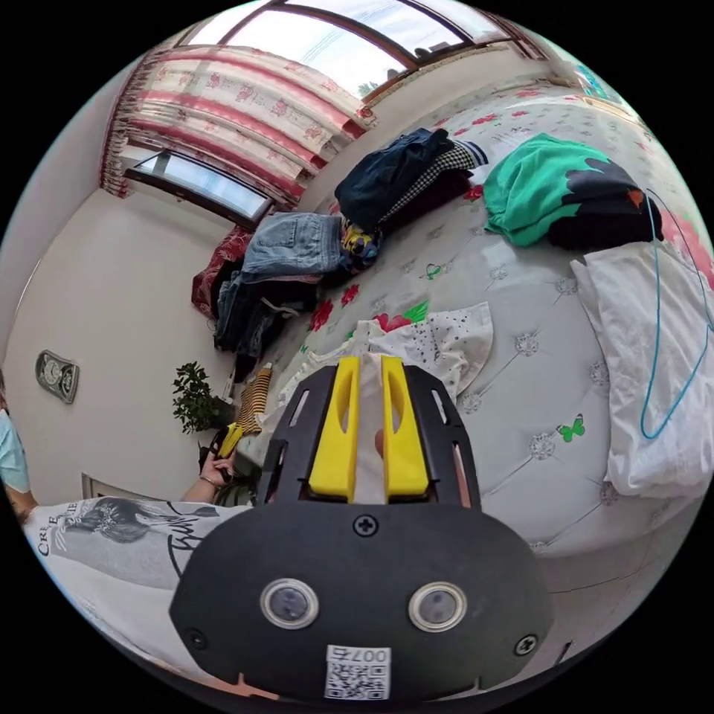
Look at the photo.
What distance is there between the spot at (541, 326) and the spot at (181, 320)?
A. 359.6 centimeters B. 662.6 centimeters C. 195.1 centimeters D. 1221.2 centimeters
C
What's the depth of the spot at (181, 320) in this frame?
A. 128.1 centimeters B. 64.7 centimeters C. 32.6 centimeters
A
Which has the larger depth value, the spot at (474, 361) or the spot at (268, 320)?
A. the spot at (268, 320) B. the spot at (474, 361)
A
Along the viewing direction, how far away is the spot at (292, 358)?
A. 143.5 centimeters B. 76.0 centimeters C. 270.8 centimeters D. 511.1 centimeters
B
